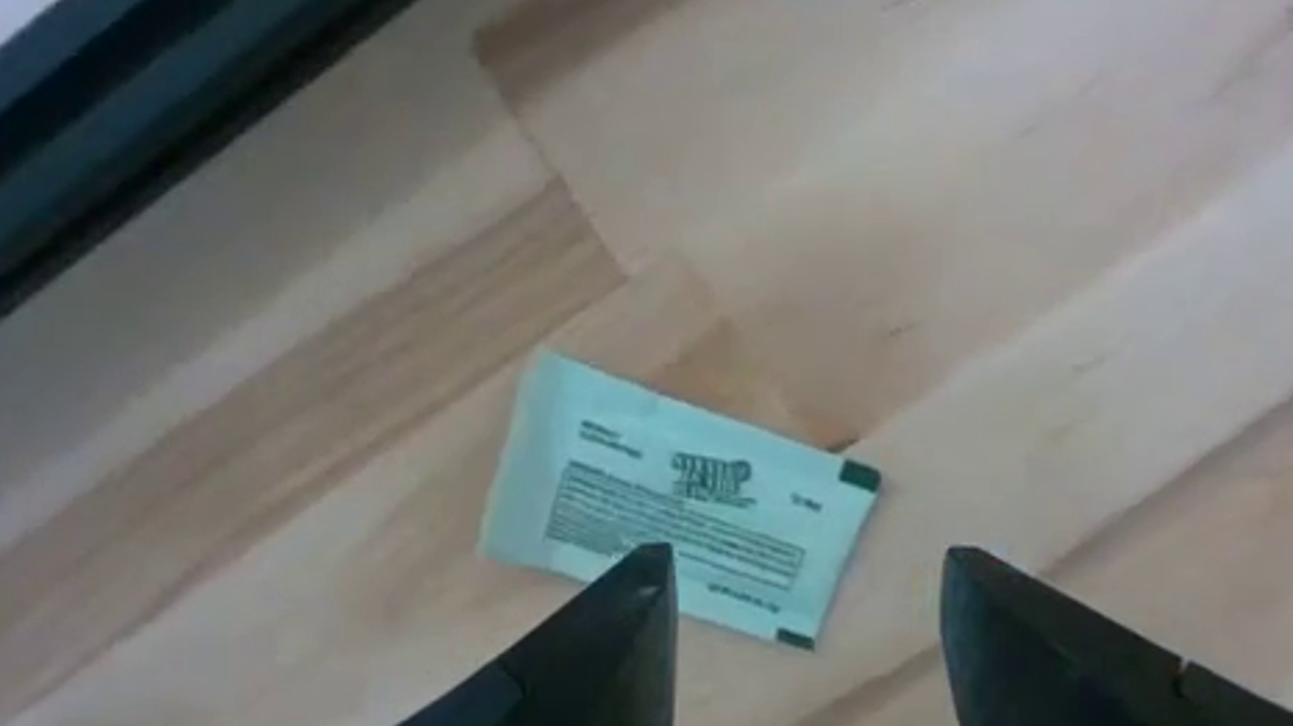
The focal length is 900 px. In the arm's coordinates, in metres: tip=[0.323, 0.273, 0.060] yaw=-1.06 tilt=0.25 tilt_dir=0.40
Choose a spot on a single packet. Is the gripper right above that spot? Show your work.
Single packet: pixel (679, 504)
Spot straight below the gripper: (784, 516)
Error right in the image ≈ -0.017 m
Error up in the image ≈ 0.002 m
Image right, in the arm's axes = (cos(yaw), sin(yaw)) = (cos(-1.06), sin(-1.06)) = (0.489, -0.872)
Image up, in the arm's axes = (-sin(yaw), cos(yaw)) = (0.872, 0.489)
Move = error right × image right + error up × image up = -0.017 × (0.489, -0.872) + 0.002 × (0.872, 0.489) = (-0.007, 0.016) m
Goal = tip + move = (0.323, 0.273) + (-0.007, 0.016) = (0.316, 0.289) m
Distance to move = √((-0.007)² + 0.016²) = 0.017 m
Lined up (within 0.02 m)? 0.017 < 0.02, so yes
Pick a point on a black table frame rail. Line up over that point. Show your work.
Black table frame rail: pixel (84, 115)
Spot straight below the gripper: (784, 516)
Error right in the image ≈ -0.099 m
Error up in the image ≈ 0.061 m
Image right, in the arm's axes = (cos(yaw), sin(yaw)) = (cos(-1.06), sin(-1.06)) = (0.489, -0.872)
Image up, in the arm's axes = (-sin(yaw), cos(yaw)) = (0.872, 0.489)
Move = error right × image right + error up × image up = -0.099 × (0.489, -0.872) + 0.061 × (0.872, 0.489) = (0.005, 0.116) m
Goal = tip + move = (0.323, 0.273) + (0.005, 0.116) = (0.328, 0.389) m
Distance to move = √(0.005² + 0.116²) = 0.116 m
Lined up before moving (within 0.02 m)? 0.116 ≥ 0.02, so no
